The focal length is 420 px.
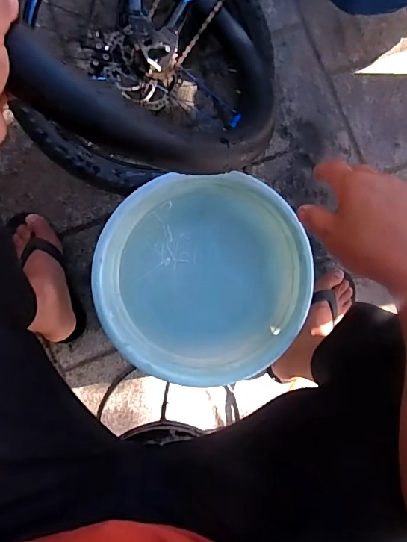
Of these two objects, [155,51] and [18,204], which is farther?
[18,204]

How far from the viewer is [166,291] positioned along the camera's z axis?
0.922 meters

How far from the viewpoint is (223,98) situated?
0.872 m

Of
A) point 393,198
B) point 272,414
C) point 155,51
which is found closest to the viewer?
point 393,198

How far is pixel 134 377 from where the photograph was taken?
2.926ft

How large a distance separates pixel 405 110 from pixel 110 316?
771mm

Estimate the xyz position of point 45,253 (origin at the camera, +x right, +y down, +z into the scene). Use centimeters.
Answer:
(-29.6, -3.6, 82.0)

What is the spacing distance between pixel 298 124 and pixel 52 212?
55.4 centimetres

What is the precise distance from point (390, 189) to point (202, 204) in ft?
1.913

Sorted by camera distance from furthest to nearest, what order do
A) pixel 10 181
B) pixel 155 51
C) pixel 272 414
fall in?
1. pixel 10 181
2. pixel 155 51
3. pixel 272 414

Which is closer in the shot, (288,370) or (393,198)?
(393,198)

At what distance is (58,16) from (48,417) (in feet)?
2.605

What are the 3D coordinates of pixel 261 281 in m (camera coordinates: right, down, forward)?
(0.120, 0.021, 0.862)

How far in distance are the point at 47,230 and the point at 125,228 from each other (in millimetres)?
190

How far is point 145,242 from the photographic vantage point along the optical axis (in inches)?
35.74

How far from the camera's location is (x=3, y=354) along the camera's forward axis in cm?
45.3

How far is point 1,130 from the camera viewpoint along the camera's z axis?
369 mm

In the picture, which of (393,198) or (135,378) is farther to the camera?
(135,378)

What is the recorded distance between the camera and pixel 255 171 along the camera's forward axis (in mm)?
880

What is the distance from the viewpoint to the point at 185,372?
0.770 meters

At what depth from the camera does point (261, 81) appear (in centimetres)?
65.3

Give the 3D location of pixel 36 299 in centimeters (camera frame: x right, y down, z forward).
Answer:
(-26.0, 4.2, 69.2)

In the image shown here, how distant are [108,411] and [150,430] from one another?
11.62 inches
